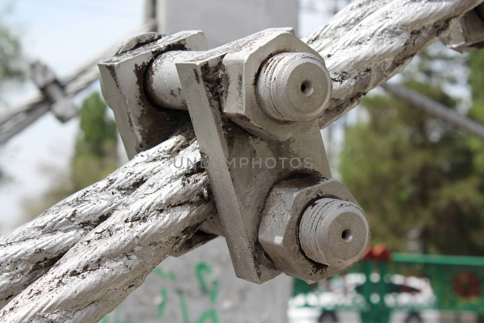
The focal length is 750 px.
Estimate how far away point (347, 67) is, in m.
0.50
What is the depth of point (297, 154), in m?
0.48
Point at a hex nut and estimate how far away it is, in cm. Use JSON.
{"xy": [248, 80], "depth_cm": 42.5}
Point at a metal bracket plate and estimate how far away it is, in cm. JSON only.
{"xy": [242, 146], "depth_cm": 45.8}
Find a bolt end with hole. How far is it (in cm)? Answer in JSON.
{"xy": [294, 87], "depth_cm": 42.1}
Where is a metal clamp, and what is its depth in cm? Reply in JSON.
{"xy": [253, 146], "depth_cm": 46.3}
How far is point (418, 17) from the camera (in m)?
0.52
